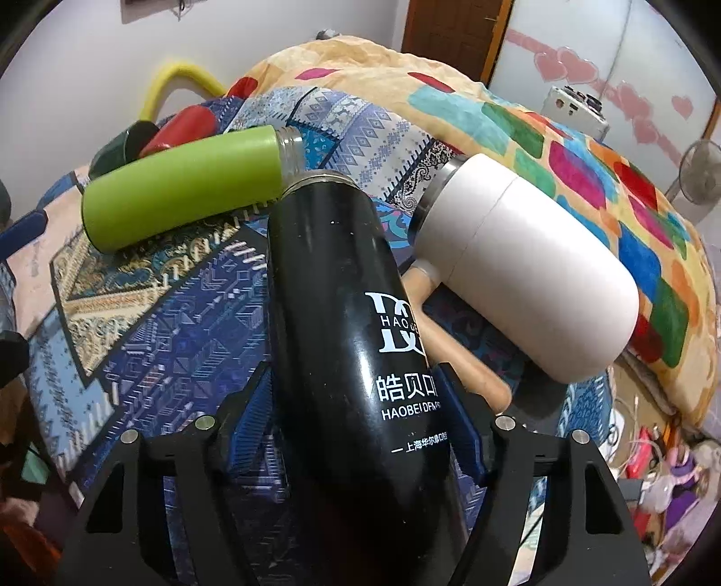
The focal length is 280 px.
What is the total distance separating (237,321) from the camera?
153 mm

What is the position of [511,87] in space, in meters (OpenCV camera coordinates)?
(1.025, -1.363, 1.172)

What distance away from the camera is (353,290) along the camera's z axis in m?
0.099

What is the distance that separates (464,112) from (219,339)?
0.480m

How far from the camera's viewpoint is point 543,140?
1.324 feet

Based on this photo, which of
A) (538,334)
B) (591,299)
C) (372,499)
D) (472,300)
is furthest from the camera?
(472,300)

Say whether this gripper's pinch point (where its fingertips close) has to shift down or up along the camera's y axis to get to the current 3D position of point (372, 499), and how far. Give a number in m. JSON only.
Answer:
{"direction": "down", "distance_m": 0.022}

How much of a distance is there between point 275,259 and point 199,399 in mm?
85

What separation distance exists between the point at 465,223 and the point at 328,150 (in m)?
0.332

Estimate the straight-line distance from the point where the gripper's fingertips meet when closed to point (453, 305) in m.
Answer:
0.081

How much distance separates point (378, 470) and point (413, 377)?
0.032 m

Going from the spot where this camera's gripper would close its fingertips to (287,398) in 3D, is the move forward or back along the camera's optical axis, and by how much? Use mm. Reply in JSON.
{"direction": "back", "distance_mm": 37}

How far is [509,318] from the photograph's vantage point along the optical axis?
0.428 feet

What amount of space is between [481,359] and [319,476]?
0.400 feet

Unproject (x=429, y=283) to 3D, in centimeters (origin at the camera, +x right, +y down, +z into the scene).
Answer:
(4.3, -0.9, 15.2)

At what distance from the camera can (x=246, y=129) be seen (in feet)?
0.558

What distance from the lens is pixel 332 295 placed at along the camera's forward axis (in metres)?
0.098

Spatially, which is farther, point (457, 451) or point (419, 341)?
point (419, 341)

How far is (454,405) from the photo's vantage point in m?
0.084

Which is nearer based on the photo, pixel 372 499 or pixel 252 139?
pixel 372 499

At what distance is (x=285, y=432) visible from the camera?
0.291ft

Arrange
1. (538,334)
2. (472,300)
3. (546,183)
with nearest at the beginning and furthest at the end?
(538,334) < (472,300) < (546,183)

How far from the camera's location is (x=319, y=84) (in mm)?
386

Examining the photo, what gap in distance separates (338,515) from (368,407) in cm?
3.7

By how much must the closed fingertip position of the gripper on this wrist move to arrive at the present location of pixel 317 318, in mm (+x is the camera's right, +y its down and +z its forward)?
(-13, -30, -34)

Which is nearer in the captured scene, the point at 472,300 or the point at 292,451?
the point at 292,451

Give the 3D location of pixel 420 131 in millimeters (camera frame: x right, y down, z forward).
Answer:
(100, -245, 345)
